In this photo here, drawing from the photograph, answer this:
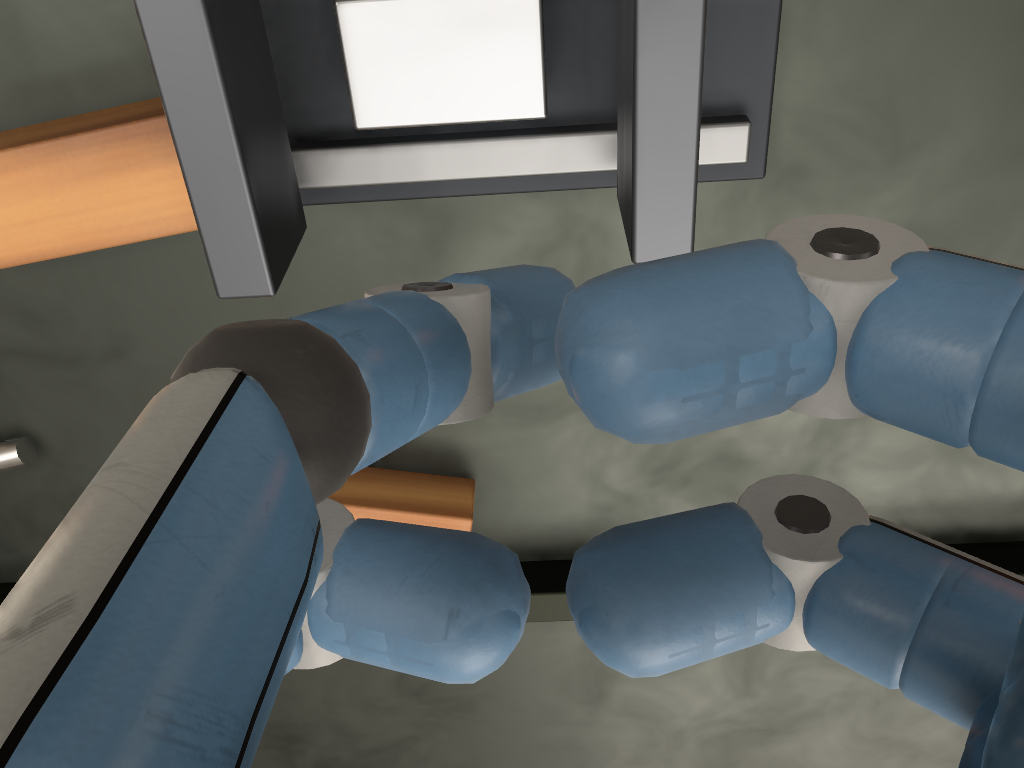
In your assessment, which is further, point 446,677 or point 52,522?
point 52,522

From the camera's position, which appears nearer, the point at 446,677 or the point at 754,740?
the point at 446,677

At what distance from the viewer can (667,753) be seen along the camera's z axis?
654 millimetres

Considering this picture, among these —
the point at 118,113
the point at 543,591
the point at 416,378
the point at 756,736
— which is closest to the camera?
the point at 416,378

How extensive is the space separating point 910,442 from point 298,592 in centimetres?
48.5

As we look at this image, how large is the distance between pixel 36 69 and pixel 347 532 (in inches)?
14.12

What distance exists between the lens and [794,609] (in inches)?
4.31

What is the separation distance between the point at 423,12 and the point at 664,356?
0.905 feet

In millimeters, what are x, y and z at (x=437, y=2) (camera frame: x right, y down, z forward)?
(-26, -136, 320)

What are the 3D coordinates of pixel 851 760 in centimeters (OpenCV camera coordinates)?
(24.8, 27.5, 65.7)

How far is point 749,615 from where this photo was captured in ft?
0.350

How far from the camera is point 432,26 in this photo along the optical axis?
32.4 centimetres

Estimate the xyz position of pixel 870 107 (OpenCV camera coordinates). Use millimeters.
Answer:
(155, -119, 389)

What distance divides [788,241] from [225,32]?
247 millimetres

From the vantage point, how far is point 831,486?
0.116 metres

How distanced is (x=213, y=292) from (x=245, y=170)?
15.7 centimetres

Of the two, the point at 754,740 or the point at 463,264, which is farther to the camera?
the point at 754,740

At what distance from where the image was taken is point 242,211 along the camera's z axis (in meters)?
0.306

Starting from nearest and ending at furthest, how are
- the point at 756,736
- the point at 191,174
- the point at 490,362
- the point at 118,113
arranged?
the point at 490,362, the point at 191,174, the point at 118,113, the point at 756,736

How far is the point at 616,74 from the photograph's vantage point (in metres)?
0.361

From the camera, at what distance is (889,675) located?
10.3 cm

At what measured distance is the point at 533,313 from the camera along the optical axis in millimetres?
121

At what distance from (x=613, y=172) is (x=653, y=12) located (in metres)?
0.117
